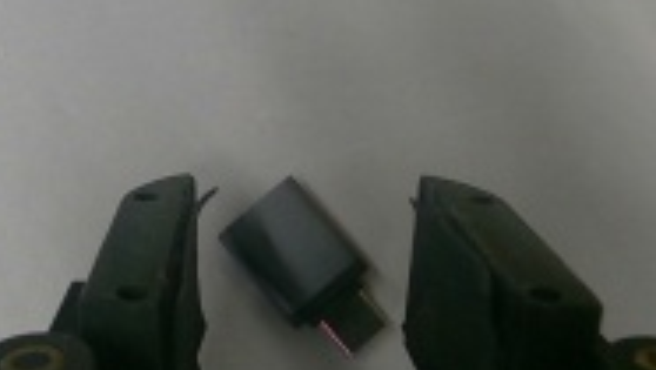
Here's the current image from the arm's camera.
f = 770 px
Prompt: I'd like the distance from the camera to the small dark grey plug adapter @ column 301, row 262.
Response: 11 centimetres

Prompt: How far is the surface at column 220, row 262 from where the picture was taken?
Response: 12 centimetres

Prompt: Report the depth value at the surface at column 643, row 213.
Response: 13 centimetres

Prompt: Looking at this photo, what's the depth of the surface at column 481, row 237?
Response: 8 centimetres

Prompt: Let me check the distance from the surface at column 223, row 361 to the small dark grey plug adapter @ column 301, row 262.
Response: 2 centimetres

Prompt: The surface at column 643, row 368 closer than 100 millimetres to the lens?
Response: yes

